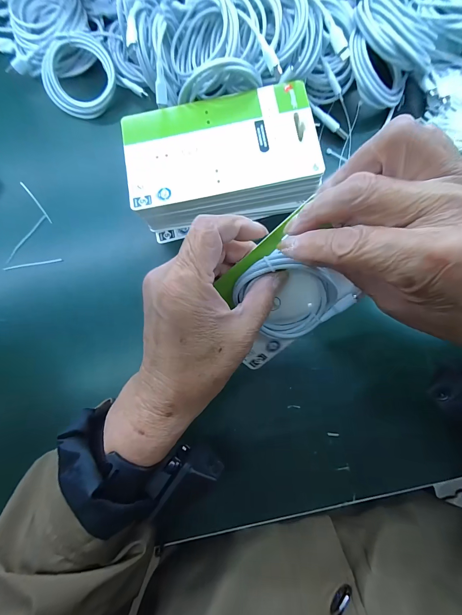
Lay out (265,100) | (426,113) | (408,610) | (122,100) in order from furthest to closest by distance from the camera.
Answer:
1. (122,100)
2. (426,113)
3. (265,100)
4. (408,610)

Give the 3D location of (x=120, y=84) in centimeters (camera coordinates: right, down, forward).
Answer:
(-12.7, -25.8, 32.7)

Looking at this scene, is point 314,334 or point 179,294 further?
point 314,334

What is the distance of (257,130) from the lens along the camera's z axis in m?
0.263

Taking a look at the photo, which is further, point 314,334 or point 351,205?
point 314,334

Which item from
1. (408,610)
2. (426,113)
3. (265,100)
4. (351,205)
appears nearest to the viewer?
(351,205)

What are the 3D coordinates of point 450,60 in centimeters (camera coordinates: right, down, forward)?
(24.1, -27.1, 31.0)

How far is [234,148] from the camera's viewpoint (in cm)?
26.3

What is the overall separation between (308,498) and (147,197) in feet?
1.035

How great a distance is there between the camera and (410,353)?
26.3 cm

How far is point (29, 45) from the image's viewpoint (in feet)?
1.063

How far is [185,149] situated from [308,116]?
4.62 inches

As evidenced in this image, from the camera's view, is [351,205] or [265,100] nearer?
[351,205]

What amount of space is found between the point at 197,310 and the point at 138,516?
164 millimetres

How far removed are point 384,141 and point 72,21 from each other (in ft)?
1.277

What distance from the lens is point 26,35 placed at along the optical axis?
0.324 meters

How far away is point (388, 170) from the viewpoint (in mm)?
149

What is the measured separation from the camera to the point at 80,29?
316 mm

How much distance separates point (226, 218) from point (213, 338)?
0.239 feet

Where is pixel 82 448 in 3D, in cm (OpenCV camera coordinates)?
(-9.8, 9.4, 18.8)

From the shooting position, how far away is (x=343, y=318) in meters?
0.281

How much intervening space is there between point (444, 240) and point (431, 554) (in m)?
0.260

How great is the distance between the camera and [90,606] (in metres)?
0.199
